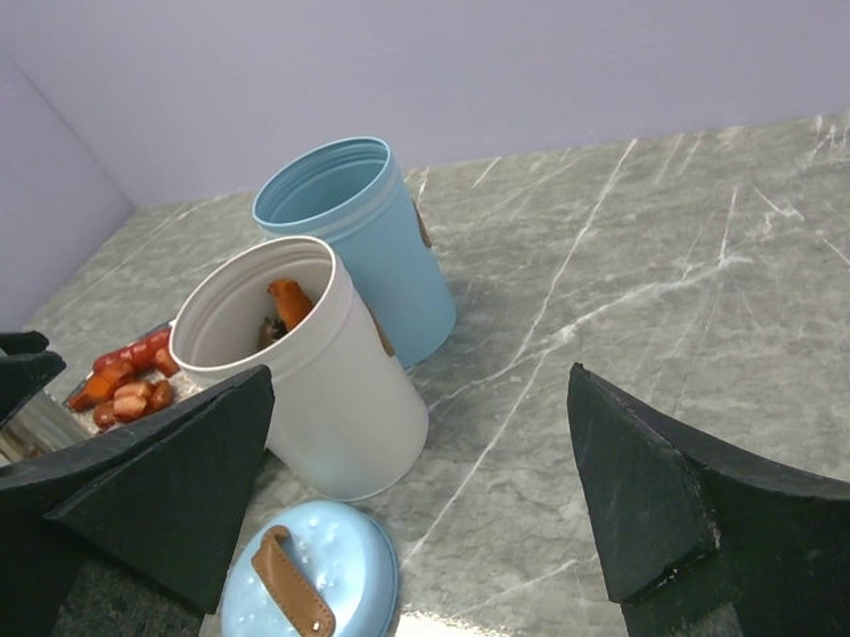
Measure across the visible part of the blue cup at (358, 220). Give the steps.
Real size ≈ 17.7 cm
Edges: (295, 160), (455, 312)
Apparent size = √((455 − 295)² + (312 − 160)²) = 221 px
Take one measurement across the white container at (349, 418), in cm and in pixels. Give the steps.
Real size ≈ 18.2 cm
Edges: (217, 270), (412, 464)
Apparent size = √((412 − 217)² + (464 − 270)²) = 275 px
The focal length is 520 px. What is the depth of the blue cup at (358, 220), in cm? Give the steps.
Depth = focal length × real size / apparent size = 520 × 17.7 / 221 = 41.6 cm
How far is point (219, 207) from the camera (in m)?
0.765
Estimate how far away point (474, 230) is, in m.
0.530
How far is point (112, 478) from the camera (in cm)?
7.7
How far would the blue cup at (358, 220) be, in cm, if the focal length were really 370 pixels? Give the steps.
Depth = focal length × real size / apparent size = 370 × 17.7 / 221 = 29.6 cm
